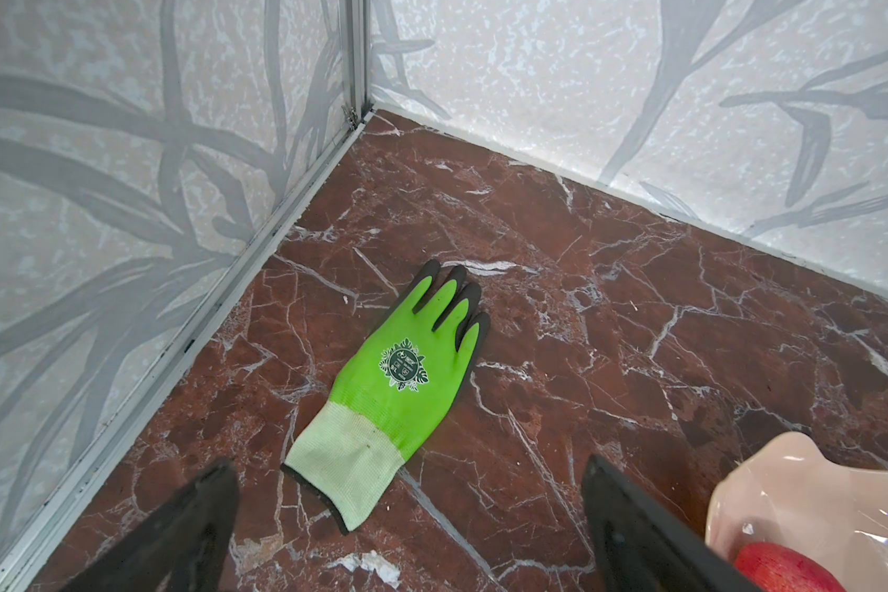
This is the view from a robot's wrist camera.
Measured against the claw, the fruit bowl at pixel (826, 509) lies right.
With respect to the fingers, the red fruit is located on the right.
Along where the gripper points, the separation between its tips and the fruit bowl is 11.2 cm.
Along the tool axis, the green glove sits beyond the tool tip by 18.5 cm.
Pointing the TCP at the fruit bowl means moving it in the image down.
The approach-axis offset between the TCP and the red fruit is 7.0 cm.
